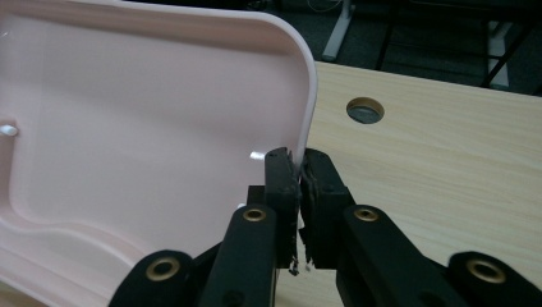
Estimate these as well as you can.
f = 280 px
how about pixel (x=400, y=247), is it farther than 8 centimetres from the camera
(Y/N)
N
Distance from pixel (x=474, y=64) to pixel (x=223, y=92)? In centimetres, please. Just the number.
158.5
Given pixel (x=223, y=92) and pixel (x=468, y=221), return the one closer to the camera.
pixel (x=223, y=92)
between pixel (x=496, y=49) and pixel (x=419, y=79) which is further from camera
pixel (x=496, y=49)
Estimate how far from the lens pixel (x=474, y=64) is. In centimetres, please. Just the number.
132.3
Give the depth of pixel (x=439, y=87) relative to the camera. In centimetres, please. Just the number.
38.9
Distance between pixel (x=419, y=79) and pixel (x=468, y=221) please
In centimetres, please. Just the number.
21.4
